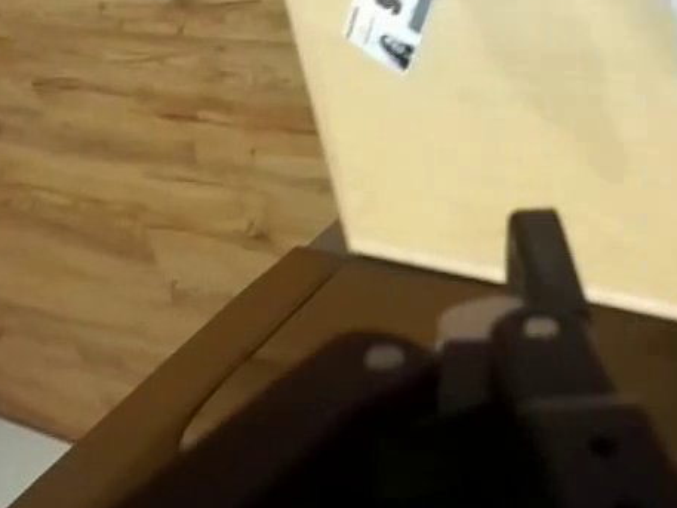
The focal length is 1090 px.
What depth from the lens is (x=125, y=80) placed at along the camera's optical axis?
66.55 inches

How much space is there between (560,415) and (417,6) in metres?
0.599

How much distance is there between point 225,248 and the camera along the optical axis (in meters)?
1.793

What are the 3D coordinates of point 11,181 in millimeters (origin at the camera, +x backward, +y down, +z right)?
(-2068, -137, -599)

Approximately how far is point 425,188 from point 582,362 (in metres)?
0.644

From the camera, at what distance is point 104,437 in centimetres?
124.7

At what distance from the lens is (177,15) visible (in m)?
1.538

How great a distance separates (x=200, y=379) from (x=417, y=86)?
66.2 cm

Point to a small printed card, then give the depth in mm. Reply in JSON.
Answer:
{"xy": [394, 3], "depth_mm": 686}

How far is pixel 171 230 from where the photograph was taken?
185.1 cm

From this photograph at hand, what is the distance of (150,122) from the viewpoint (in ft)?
5.624

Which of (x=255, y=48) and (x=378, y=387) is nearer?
(x=378, y=387)

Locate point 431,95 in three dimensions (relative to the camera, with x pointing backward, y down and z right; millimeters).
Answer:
(-711, -105, 62)

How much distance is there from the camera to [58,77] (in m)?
1.789

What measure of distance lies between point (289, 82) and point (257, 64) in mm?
55

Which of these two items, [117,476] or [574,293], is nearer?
[574,293]

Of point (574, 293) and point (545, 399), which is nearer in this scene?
point (545, 399)

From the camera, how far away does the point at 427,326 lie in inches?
49.58
